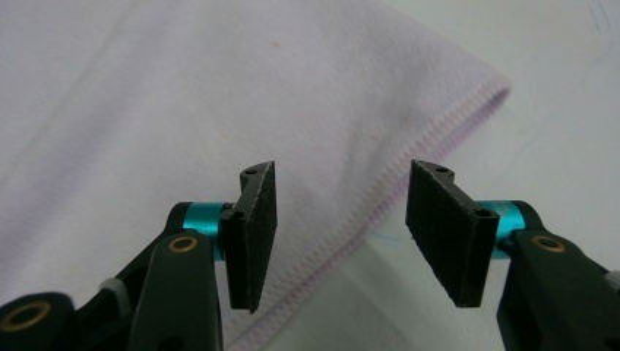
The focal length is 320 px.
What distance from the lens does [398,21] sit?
0.165 meters

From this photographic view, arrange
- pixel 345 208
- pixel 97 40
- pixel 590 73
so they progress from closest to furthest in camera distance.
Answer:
pixel 345 208, pixel 590 73, pixel 97 40

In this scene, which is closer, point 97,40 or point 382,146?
point 382,146

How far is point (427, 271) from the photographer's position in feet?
0.385

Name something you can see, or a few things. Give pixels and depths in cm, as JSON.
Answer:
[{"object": "towel", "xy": [182, 94], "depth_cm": 15.1}]

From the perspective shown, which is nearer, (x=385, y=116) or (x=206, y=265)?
(x=206, y=265)

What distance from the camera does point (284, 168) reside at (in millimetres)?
137

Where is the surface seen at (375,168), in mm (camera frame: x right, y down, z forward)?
(28, -3, 132)

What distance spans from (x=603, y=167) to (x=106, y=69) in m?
0.233

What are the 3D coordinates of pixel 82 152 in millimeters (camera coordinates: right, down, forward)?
(-101, -10, 141)

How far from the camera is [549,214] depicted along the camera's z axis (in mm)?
123

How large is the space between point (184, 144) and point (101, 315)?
93 millimetres

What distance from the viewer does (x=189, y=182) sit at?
134 mm

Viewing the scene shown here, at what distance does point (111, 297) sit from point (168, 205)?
7.3cm

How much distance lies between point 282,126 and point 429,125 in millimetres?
63

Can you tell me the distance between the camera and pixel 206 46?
16.3 cm

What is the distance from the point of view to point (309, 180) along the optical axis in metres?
0.135

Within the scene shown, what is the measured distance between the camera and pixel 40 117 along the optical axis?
151mm
